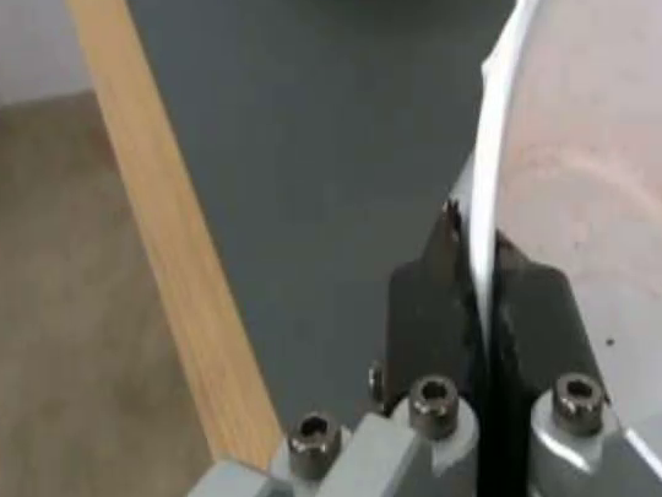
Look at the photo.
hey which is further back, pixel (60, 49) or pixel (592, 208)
Pixel (60, 49).
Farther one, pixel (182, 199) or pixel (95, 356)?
Pixel (95, 356).
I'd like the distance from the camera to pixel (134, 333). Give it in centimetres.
About 112.1 centimetres.
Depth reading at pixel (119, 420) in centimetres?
About 105.1 centimetres.
